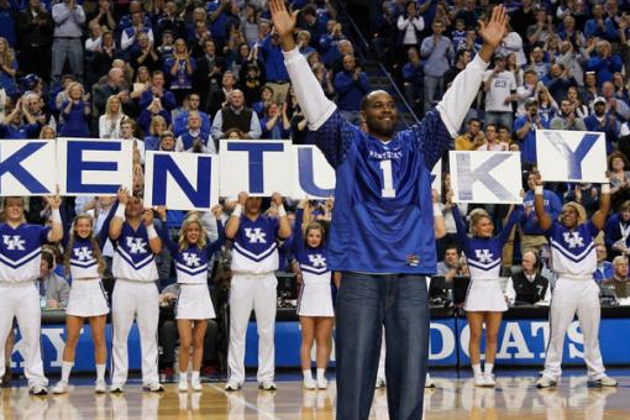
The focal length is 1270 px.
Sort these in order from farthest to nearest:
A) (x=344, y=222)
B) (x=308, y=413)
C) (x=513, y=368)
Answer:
(x=513, y=368), (x=308, y=413), (x=344, y=222)

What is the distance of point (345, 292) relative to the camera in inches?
270

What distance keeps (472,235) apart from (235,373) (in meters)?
3.23

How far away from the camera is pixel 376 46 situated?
23491 mm

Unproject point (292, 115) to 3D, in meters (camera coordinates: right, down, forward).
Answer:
(-0.36, -1.48, 19.81)

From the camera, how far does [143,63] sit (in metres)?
20.3

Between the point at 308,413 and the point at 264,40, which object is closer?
the point at 308,413

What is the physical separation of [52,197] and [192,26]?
7545 millimetres

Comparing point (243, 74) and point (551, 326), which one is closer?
point (551, 326)

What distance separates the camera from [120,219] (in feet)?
46.6

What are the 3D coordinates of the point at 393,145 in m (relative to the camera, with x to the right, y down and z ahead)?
(0.44, -0.36, 7.04)

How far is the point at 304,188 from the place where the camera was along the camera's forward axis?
15361 mm

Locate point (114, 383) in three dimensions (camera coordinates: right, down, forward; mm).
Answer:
(-2263, 1956, 14243)

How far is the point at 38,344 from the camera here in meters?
14.1

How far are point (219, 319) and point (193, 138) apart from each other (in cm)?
315

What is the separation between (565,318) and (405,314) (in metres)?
8.27

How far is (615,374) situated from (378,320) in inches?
394

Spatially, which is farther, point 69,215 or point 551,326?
point 69,215

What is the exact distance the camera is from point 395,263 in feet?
22.4

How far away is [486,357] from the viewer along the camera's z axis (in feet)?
48.9

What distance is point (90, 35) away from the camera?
2081 centimetres

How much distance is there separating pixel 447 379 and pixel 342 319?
8.98m

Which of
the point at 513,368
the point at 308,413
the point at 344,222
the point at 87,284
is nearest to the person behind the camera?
the point at 344,222
